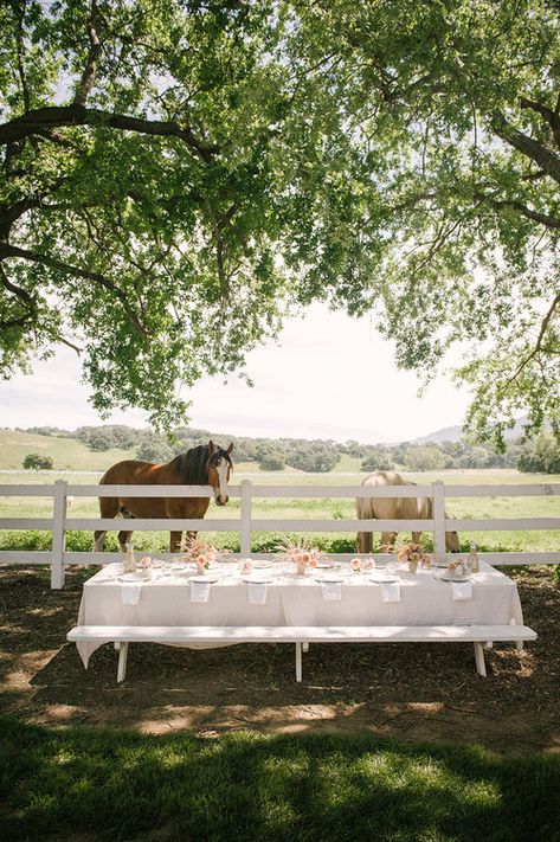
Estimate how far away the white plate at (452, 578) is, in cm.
560.9
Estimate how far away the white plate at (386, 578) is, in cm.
557.4
